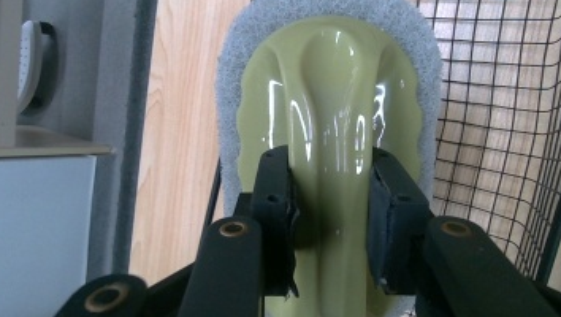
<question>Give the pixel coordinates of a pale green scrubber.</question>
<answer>column 327, row 108</answer>
